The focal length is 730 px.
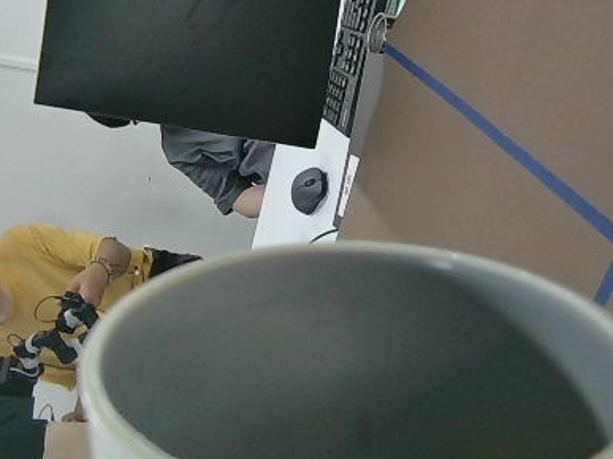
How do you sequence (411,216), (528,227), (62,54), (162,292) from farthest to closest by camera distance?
(62,54) > (411,216) > (528,227) > (162,292)

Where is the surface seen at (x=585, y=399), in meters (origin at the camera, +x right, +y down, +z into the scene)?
(0.052, 0.032, 0.139)

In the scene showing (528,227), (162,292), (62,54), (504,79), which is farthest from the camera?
(62,54)

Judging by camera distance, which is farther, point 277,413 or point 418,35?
point 418,35

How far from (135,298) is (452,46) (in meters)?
0.557

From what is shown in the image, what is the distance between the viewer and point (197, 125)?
802mm

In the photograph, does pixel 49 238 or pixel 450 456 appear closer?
pixel 450 456

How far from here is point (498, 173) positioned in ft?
1.800

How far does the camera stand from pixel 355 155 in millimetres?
917

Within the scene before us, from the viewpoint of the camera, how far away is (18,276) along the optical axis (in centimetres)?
213.0

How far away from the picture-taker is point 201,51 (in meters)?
0.789

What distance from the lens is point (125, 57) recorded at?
2.505 feet

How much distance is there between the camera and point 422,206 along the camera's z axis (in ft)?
2.164

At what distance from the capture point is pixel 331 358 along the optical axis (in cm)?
14.7

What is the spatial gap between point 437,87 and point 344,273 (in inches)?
20.98

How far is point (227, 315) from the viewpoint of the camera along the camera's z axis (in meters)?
0.141

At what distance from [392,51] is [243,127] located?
18.8cm

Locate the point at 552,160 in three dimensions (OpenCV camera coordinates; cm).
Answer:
(16.2, -4.6, 48.9)

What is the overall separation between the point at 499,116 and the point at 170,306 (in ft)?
1.525

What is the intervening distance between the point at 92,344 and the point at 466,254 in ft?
1.660

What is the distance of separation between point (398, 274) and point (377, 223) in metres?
0.603

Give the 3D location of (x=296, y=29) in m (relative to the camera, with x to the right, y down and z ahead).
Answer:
(-0.011, -0.226, 0.822)

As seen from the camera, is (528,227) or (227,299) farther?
(528,227)
